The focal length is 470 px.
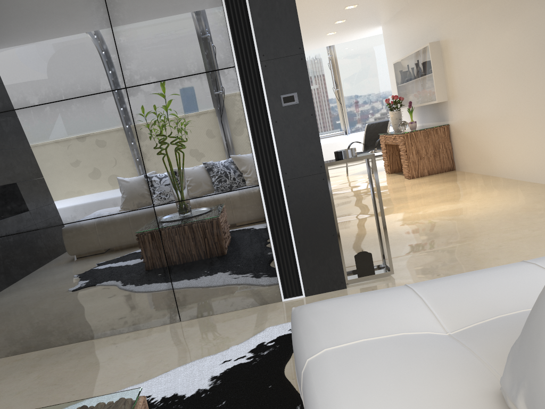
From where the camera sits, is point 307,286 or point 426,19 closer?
point 307,286

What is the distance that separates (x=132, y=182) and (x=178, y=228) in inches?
16.4

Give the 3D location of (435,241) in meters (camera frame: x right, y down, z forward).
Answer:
(1.36, 0.31, 3.93)

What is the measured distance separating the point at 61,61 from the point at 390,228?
3.22 meters

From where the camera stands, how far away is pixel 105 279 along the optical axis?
3.17 metres

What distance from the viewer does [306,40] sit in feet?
32.3

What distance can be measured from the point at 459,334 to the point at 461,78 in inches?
246

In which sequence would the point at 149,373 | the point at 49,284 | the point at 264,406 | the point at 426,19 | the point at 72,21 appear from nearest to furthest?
the point at 264,406
the point at 149,373
the point at 72,21
the point at 49,284
the point at 426,19

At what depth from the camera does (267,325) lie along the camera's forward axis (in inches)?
113

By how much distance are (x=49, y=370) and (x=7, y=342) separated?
0.57 metres

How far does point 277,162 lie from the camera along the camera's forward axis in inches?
122

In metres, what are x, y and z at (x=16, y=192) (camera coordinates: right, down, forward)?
(-1.66, -0.08, 3.06)

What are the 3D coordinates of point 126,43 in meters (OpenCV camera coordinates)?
(-0.91, -1.01, 2.96)

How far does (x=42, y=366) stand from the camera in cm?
294

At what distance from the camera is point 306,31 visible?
29.3ft

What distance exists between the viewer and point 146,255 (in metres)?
3.16

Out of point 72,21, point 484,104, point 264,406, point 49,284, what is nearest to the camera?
point 264,406

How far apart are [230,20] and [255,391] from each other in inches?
86.0

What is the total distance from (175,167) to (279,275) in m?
1.00

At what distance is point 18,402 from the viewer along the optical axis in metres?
2.51

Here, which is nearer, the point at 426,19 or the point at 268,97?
the point at 268,97

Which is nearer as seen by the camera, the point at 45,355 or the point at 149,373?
the point at 149,373

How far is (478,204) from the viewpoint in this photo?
16.2 ft
